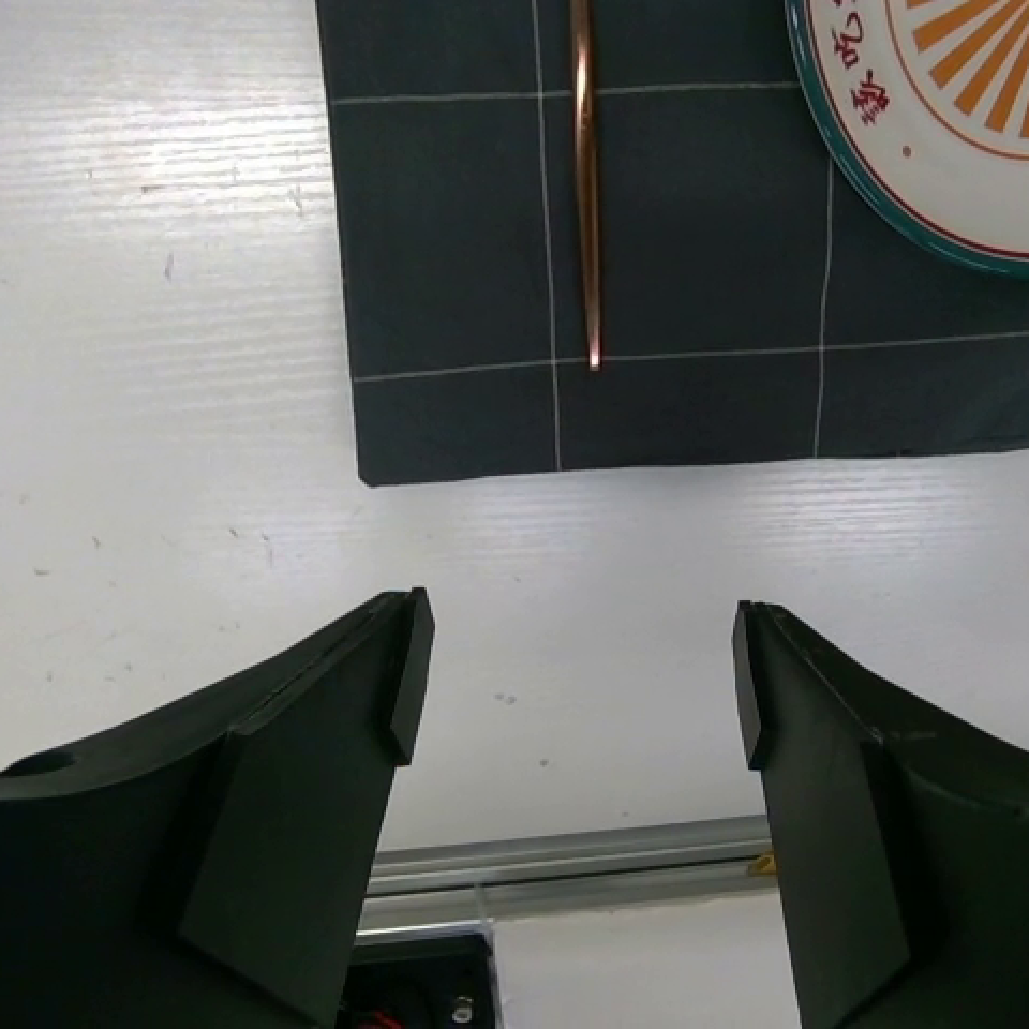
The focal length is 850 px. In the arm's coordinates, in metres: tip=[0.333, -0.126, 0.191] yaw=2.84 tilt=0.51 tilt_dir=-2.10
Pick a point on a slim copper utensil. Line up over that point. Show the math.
Slim copper utensil: at (584, 112)
Where the gripper would land: (539, 392)
Error right in the picture ≈ 0.016 m
Error up in the picture ≈ 0.093 m
Picture right, in the arm's axes = (cos(yaw), sin(yaw)) = (cos(2.84), sin(2.84)) = (-0.955, 0.297)
Picture up, in the arm's axes = (-sin(yaw), cos(yaw)) = (-0.297, -0.955)
Move = error right × picture right + error up × picture up = 0.016 × (-0.955, 0.297) + 0.093 × (-0.297, -0.955) = (-0.043, -0.084) m
Goal = tip + move = (0.333, -0.126) + (-0.043, -0.084) = (0.290, -0.210) m
Distance to move = √((-0.043)² + (-0.084)²) = 0.094 m
Already lined up (within 0.02 m)? 0.094 ≥ 0.02, so no
